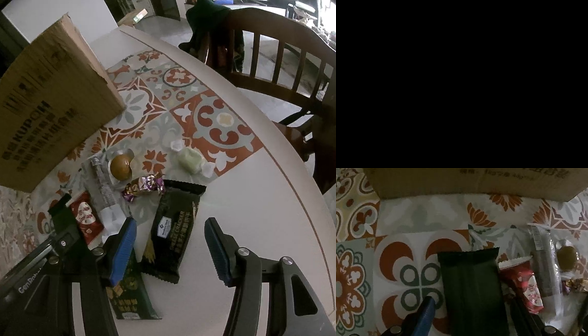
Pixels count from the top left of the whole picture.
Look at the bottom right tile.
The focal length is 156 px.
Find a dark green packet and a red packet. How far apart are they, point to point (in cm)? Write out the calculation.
Dark green packet: pixel (474, 303), depth ≈ 11.9 cm
Red packet: pixel (528, 288), depth ≈ 11.9 cm
Difference in the image plane ≈ 4.4 cm
Depth difference = 11.9 - 11.9 = 0.0 cm
Distance = √(difference in the image plane² + depth difference²) = √(4.4² + 0.0²) = 4.4 cm
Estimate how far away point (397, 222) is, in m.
0.135
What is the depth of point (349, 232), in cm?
12.5
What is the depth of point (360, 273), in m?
0.118
